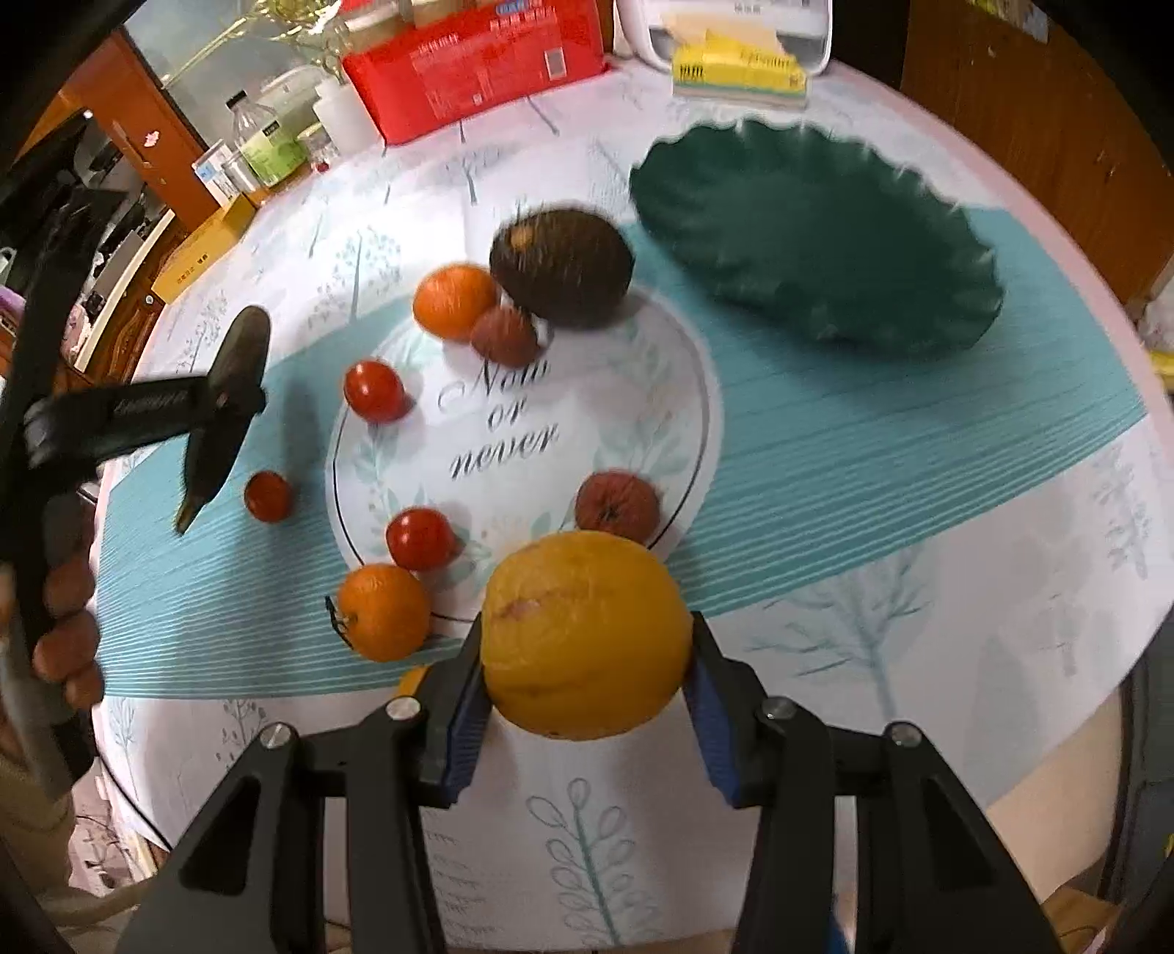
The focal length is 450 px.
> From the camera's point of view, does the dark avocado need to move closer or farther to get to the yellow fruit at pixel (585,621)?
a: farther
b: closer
b: closer
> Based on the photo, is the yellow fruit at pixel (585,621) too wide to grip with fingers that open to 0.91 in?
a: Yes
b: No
a: Yes
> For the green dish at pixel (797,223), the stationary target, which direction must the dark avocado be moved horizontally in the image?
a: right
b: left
a: right
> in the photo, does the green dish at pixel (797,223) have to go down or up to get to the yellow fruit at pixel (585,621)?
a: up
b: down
b: down
